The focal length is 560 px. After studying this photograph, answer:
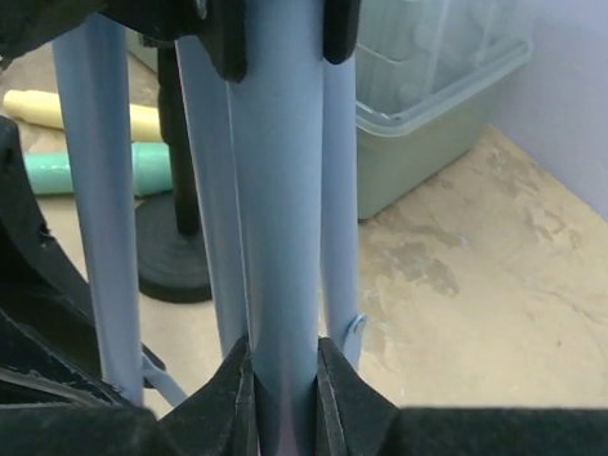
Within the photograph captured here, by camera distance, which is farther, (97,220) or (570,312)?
(570,312)

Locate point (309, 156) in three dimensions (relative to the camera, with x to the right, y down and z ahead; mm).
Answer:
(1, -11, 88)

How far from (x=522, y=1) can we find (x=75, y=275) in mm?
406

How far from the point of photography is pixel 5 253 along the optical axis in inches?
6.45

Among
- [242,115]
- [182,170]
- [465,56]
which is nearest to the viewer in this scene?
[242,115]

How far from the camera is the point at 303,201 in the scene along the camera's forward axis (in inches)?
3.59

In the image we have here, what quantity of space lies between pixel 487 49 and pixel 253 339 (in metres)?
0.391

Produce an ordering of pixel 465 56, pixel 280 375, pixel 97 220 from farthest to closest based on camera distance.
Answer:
1. pixel 465 56
2. pixel 97 220
3. pixel 280 375

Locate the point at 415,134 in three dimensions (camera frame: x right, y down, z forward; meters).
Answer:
(0.082, -0.069, 0.414)

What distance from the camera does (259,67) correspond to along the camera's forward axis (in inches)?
3.10

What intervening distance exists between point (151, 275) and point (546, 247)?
1.072ft

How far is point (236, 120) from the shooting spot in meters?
0.086

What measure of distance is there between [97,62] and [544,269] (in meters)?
0.430

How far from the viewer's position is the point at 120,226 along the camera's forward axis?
139 millimetres

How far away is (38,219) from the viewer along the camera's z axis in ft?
0.568

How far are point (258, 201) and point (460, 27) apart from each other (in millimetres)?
347

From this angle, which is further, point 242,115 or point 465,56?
point 465,56

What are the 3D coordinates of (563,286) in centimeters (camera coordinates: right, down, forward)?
(20.8, 4.7, 45.1)

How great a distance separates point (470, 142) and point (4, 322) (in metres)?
0.468

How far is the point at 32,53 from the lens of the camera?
24.49 inches

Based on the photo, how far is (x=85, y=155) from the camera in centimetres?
12.3

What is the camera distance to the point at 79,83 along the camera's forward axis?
112 millimetres

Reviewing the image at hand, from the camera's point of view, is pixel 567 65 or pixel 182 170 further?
pixel 567 65
